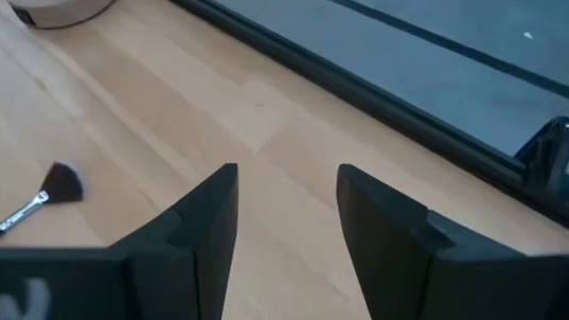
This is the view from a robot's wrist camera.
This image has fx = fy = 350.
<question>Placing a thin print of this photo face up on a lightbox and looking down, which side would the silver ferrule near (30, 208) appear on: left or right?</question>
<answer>Left</answer>
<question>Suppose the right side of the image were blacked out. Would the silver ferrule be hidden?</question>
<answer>No</answer>
